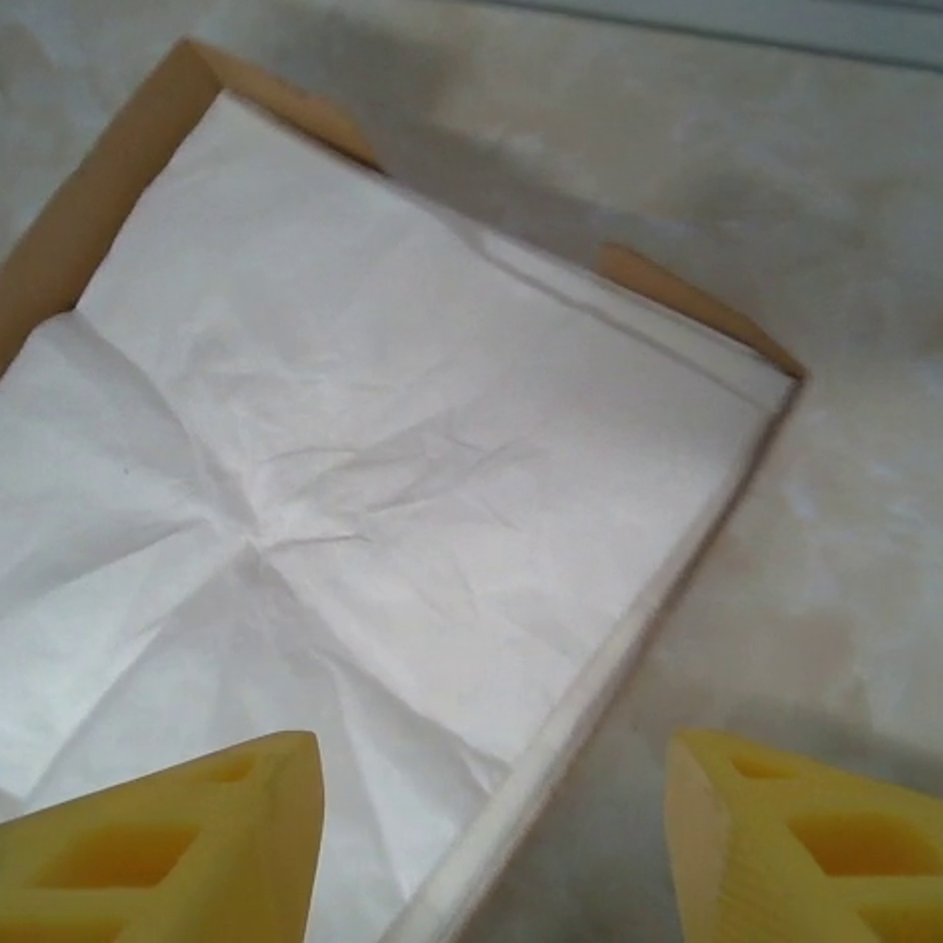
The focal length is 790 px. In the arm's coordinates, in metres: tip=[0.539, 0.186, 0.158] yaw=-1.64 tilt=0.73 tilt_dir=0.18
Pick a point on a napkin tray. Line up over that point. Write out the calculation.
Napkin tray: at (31, 283)
Spot straight below the gripper: (576, 721)
Offset right in the picture ≈ -0.160 m
Offset up in the picture ≈ 0.125 m
Picture right, in the arm's axes = (cos(yaw), sin(yaw)) = (cos(-1.64), sin(-1.64)) = (-0.069, -0.998)
Picture up, in the arm's axes = (-sin(yaw), cos(yaw)) = (0.998, -0.069)
Move = offset right × picture right + offset up × picture up = -0.160 × (-0.069, -0.998) + 0.125 × (0.998, -0.069) = (0.136, 0.151) m
New position = tip + move = (0.539, 0.186) + (0.136, 0.151) = (0.675, 0.337) m
Length of the move = √(0.136² + 0.151²) = 0.203 m
Lined up to begin with (within 0.02 m)? 0.203 ≥ 0.02, so no
